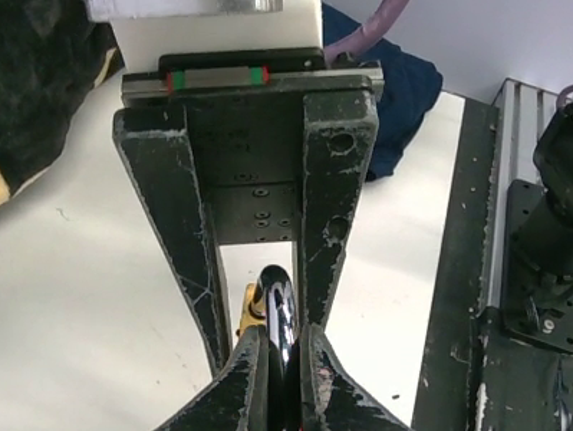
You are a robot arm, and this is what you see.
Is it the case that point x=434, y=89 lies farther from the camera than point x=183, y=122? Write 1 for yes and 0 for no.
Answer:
1
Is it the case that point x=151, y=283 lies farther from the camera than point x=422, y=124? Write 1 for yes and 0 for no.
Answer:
0
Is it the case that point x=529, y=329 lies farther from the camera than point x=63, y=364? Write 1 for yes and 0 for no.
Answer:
1
